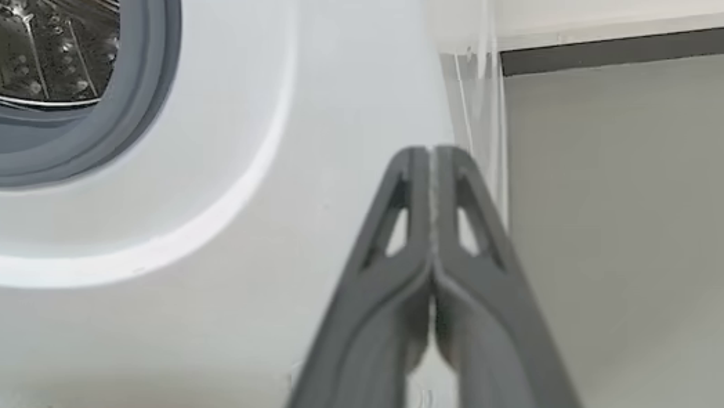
Which of these is closer to the viewer: the surface at 673,15 or the surface at 288,280?
=> surface at 288,280
The surface at 684,393 or the surface at 364,72, farther from camera?
=> surface at 684,393
What depth would a depth sensor at the camera report for the surface at 89,267 in m? Just the number.
=> 0.520
Tell me how far into the scene the surface at 618,24 sits, measured from the camera. (in m) Just the number.
=> 0.929
Need depth of the surface at 167,36 from the camera. (in m) Just the number.
=> 0.384
What's the spatial distance between the surface at 684,393 and the surface at 673,15 in m? Just the number.
=> 0.556
